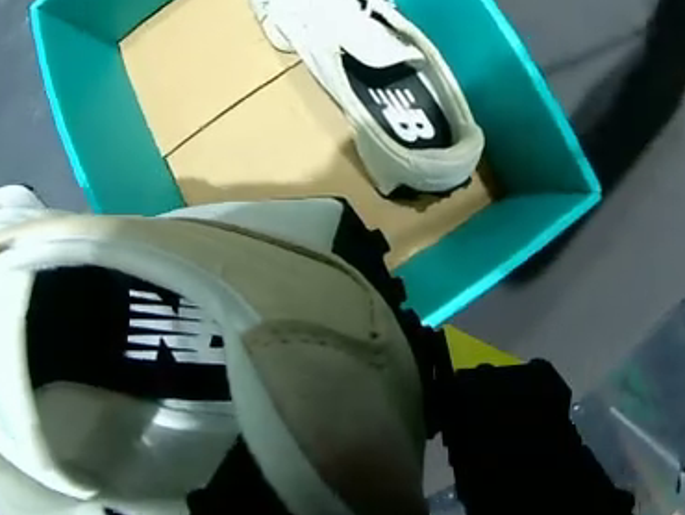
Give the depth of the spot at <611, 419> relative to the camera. 133.1 centimetres or so.
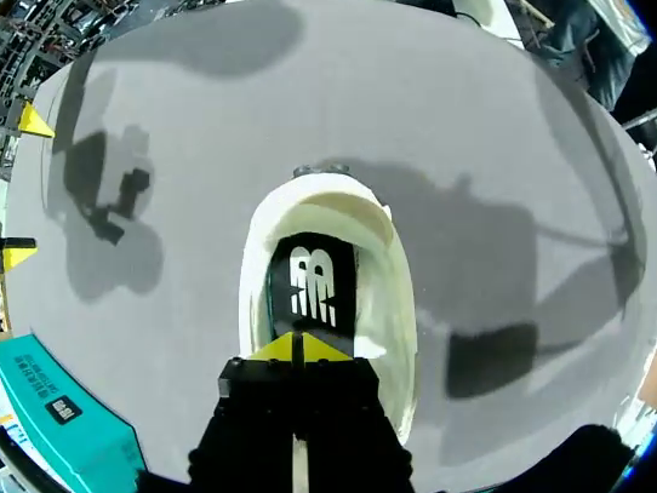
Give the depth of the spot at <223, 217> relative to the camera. 20.4 centimetres or so.
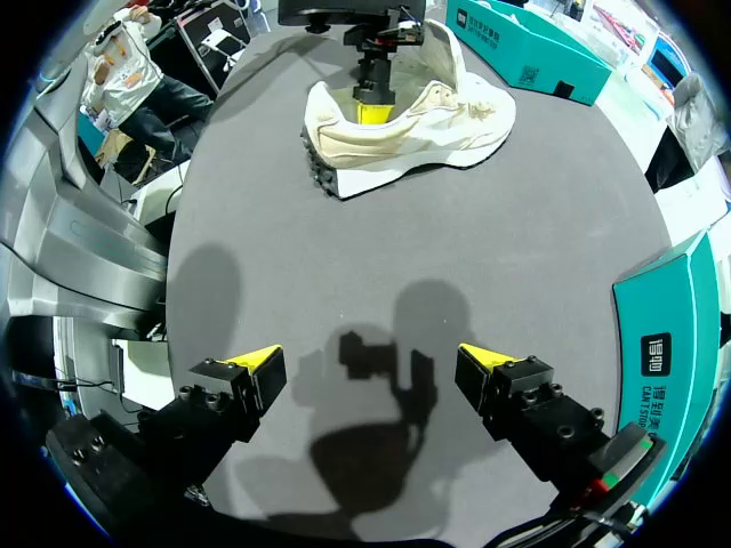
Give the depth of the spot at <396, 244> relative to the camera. 24.6 centimetres or so.
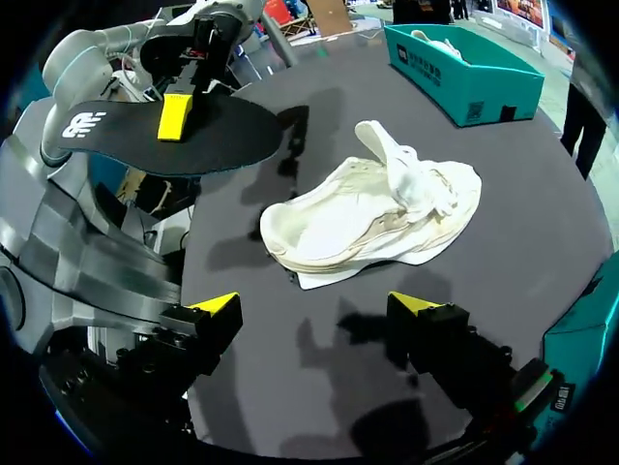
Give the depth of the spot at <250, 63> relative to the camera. 296.6 centimetres or so.
